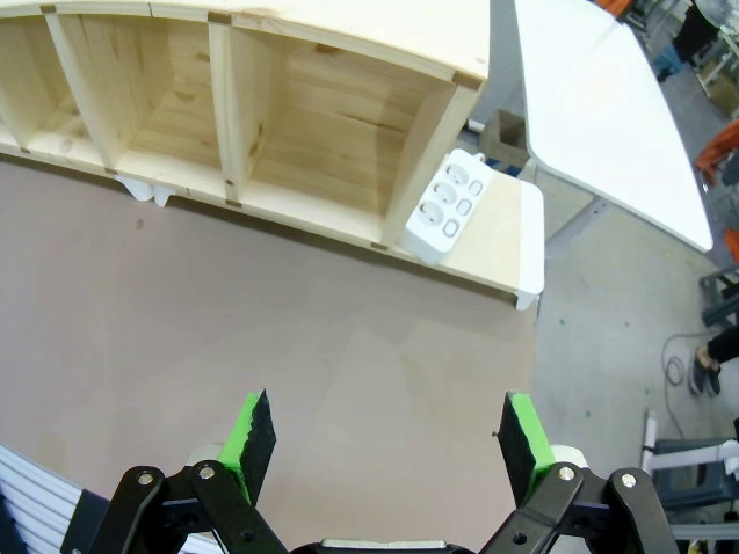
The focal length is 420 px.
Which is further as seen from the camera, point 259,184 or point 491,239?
point 491,239

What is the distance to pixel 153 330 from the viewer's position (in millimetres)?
477

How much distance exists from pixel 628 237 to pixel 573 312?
71.4 cm

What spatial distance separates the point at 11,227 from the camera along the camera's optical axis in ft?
1.556

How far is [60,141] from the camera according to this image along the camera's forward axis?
18.63 inches

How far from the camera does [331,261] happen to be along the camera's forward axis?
567 millimetres

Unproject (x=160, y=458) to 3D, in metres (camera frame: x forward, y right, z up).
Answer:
(0.419, -0.245, -0.211)

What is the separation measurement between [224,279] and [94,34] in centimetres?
34.6

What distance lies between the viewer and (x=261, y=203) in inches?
19.74

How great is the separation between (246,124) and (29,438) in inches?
18.71

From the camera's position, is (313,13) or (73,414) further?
(73,414)

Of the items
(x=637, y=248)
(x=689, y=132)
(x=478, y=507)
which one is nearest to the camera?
(x=478, y=507)

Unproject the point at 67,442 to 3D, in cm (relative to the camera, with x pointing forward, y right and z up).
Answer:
(39.4, -37.2, -20.1)

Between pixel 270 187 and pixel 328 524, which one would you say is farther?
pixel 270 187

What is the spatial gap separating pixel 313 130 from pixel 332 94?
5.7 cm

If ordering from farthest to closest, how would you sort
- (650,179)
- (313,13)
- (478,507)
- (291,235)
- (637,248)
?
(637,248), (650,179), (291,235), (478,507), (313,13)

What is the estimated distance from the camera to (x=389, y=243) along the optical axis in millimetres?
511

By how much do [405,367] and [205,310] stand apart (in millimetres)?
265

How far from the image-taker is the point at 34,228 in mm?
484

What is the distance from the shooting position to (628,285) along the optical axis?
6.179 ft

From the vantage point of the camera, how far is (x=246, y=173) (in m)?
0.480

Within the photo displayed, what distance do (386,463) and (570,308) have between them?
1.534 m

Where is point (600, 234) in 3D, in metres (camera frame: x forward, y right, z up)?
(1.969, 1.206, 0.227)
